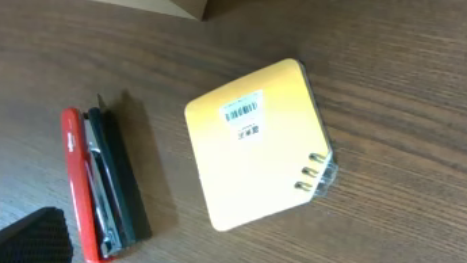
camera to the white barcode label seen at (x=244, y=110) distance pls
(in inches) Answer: Around 10.2 in.
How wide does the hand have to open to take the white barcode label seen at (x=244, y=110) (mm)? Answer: Around 22 mm.
